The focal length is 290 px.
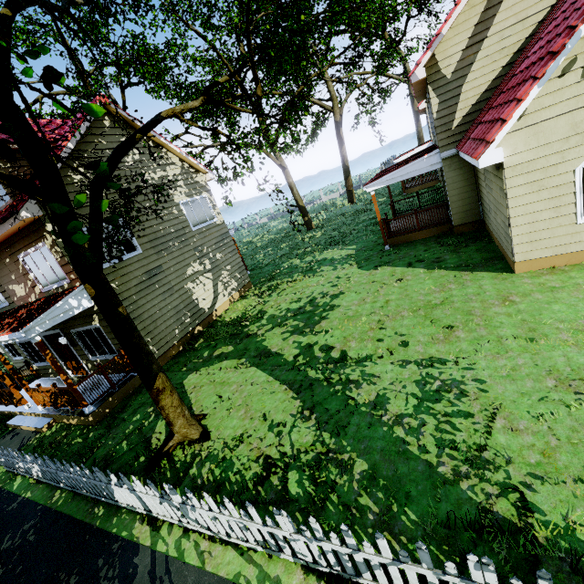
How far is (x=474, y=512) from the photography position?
361cm

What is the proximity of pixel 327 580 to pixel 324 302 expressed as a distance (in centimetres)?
817

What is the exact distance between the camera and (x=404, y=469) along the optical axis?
172 inches

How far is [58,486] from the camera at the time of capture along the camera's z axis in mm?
7012

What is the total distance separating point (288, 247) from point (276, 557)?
64.3 ft

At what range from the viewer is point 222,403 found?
7508 millimetres

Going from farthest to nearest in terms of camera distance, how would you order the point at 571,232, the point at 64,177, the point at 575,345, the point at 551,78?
1. the point at 64,177
2. the point at 571,232
3. the point at 551,78
4. the point at 575,345

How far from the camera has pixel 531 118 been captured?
6555 millimetres

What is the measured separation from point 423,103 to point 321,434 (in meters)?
26.3

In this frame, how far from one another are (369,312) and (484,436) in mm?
4995

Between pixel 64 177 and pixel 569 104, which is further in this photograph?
pixel 64 177

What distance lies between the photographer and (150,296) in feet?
36.7

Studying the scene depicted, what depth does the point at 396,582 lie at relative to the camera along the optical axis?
3.11m

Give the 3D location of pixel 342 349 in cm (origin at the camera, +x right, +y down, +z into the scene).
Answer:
(135, 154, 778)

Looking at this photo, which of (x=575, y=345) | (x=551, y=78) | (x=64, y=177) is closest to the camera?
(x=575, y=345)

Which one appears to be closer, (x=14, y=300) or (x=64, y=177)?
(x=64, y=177)

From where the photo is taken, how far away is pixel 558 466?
12.1 ft

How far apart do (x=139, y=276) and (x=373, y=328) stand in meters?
8.64

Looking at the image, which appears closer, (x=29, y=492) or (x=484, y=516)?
(x=484, y=516)

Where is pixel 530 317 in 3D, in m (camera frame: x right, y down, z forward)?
(5.13, 0.54, 6.27)

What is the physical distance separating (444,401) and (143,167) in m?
13.1

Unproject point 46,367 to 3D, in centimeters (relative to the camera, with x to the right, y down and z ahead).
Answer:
(-1112, 342, 1326)

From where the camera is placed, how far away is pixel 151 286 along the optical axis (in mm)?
11328
